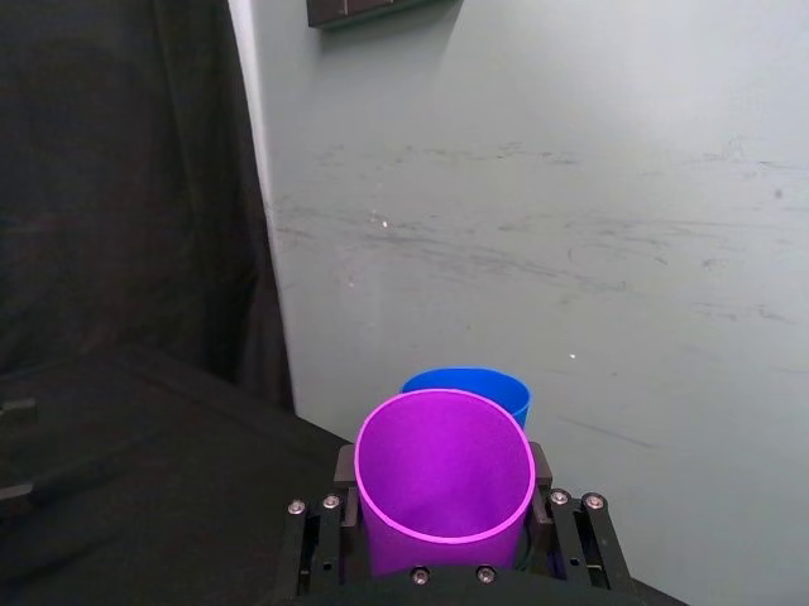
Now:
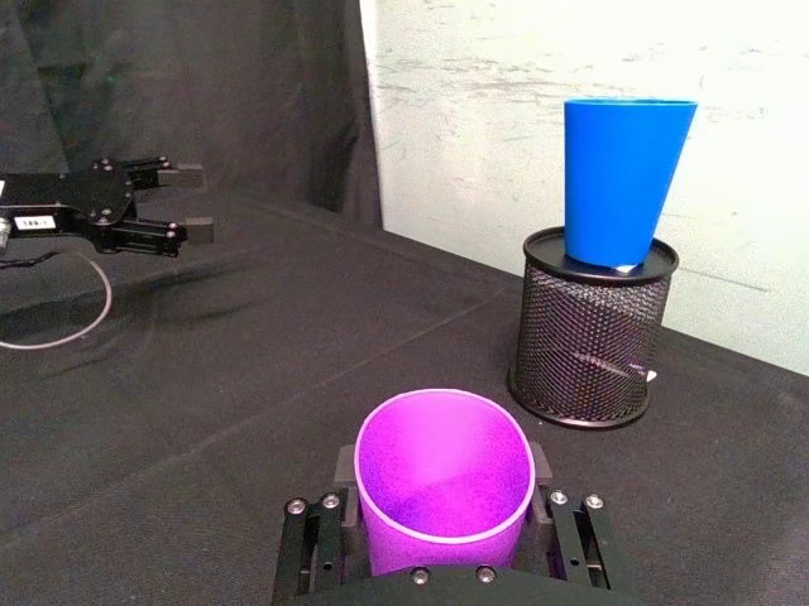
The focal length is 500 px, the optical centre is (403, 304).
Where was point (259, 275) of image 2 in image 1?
[120, 491]
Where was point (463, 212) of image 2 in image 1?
[366, 355]
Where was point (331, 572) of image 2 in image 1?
on the gripper
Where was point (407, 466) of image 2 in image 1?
moved
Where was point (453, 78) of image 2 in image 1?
[347, 229]
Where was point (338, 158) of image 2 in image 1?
[236, 300]
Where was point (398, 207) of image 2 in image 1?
[303, 348]
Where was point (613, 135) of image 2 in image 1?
hidden
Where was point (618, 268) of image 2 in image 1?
hidden
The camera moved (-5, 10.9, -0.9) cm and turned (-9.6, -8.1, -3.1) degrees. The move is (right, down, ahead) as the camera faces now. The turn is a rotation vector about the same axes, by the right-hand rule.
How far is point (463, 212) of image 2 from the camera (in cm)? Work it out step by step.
Match in image 1: (366, 355)
Lens distortion: small
With the camera's turn undone = (366, 355) rotated by (9.6, 8.1, 3.1) degrees = (437, 271)
Disparity in y = 271 - 212 = 59 px
Pixels from centre = 271 - 304 = -33 px
Depth = (focal length * move down - pixels from centre * move ahead) / disparity = (500 * 10.9 - (-33) * (-0.9)) / 59 = (5450 - 29.7) / 59 = 5420.3 / 59 = 91.9 cm
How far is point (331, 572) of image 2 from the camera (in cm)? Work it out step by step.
Match in image 1: it moves with the camera, so can't triangulate
Depth by eye: about 11.7 cm
